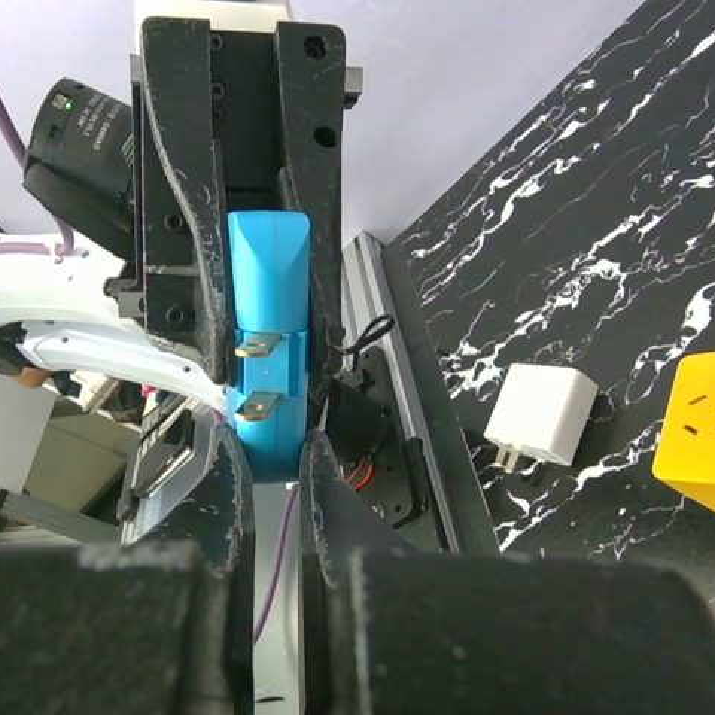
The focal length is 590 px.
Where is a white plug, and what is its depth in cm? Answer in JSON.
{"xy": [542, 405], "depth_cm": 37.0}
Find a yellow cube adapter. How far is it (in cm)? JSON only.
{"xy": [705, 458], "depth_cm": 22.8}
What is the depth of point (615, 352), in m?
0.38
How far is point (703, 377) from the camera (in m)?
0.24
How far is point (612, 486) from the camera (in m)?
0.34
